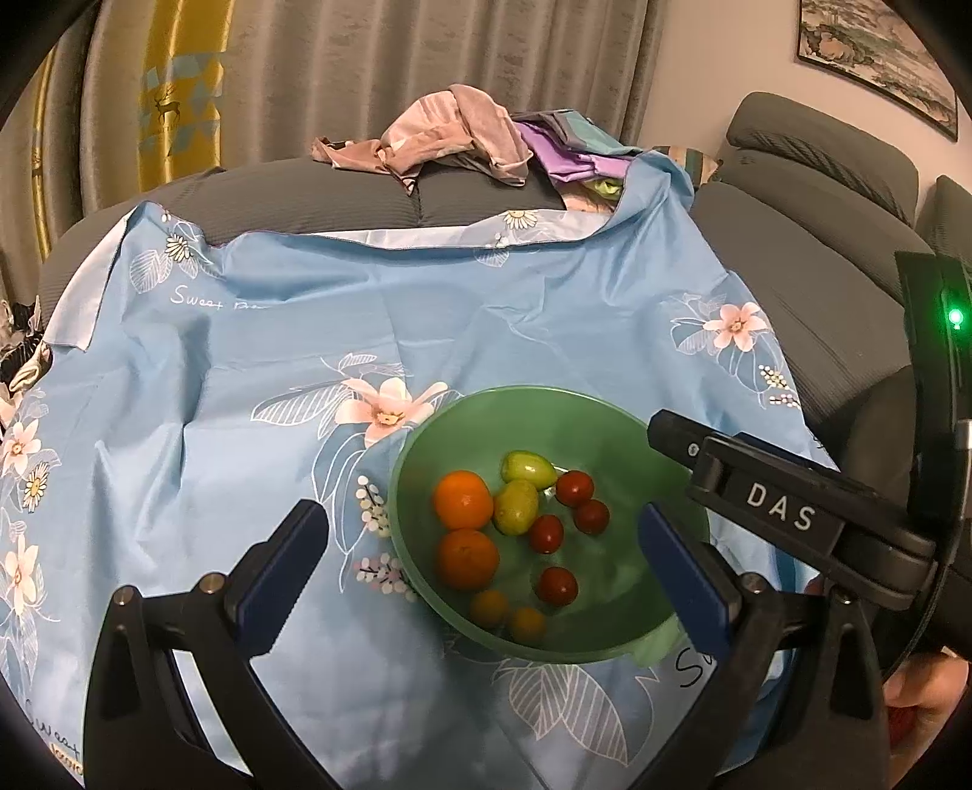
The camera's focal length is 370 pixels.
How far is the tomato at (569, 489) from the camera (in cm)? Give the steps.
Real size ≈ 3.2 cm
Endpoints: (556, 497), (591, 478)
Size in pixels = √((591 - 556)² + (497 - 478)²) = 40 px
Depth = focal length × real size / size in pixels = 370 × 3.2 / 40 = 29.6 cm
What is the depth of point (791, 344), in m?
0.476
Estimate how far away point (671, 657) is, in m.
0.197
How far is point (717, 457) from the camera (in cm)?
9.9
